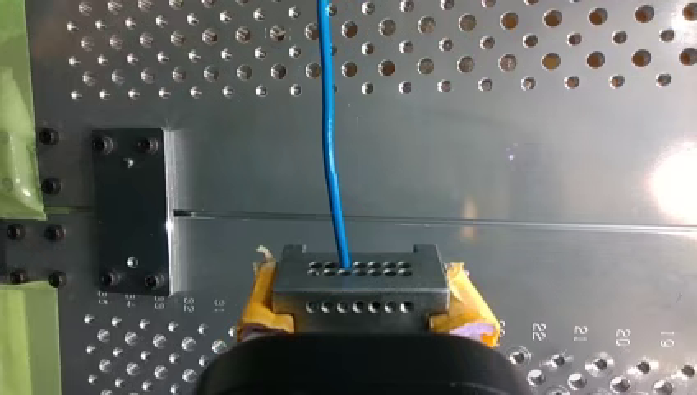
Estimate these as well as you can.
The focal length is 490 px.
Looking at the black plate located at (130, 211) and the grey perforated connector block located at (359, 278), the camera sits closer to the grey perforated connector block.
